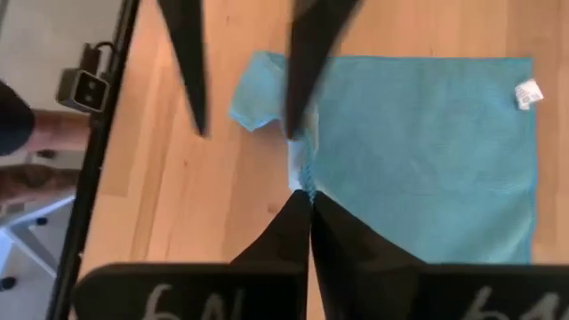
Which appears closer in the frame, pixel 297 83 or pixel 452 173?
pixel 297 83

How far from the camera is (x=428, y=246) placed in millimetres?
295

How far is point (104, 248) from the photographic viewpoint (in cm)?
37.1

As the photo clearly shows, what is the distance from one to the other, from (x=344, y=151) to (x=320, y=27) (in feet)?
0.733

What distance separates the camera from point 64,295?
0.371m

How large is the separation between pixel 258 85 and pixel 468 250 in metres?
0.290

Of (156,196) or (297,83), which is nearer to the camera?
(297,83)

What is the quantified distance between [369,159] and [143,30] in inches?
14.28

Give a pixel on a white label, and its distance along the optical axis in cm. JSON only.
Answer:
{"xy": [528, 92], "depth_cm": 29.6}

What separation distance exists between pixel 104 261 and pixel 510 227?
1.530ft

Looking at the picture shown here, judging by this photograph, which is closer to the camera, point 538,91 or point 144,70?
point 538,91

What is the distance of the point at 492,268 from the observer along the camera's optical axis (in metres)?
0.037

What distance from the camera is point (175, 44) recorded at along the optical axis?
11.1 centimetres

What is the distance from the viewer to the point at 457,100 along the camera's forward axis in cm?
31.1

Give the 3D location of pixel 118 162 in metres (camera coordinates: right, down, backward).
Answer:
(-0.219, 0.004, -0.387)

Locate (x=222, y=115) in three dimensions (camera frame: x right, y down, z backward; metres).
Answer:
(-0.075, -0.056, -0.367)

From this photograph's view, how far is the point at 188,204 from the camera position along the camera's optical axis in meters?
0.357

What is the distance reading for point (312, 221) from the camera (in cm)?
9.3
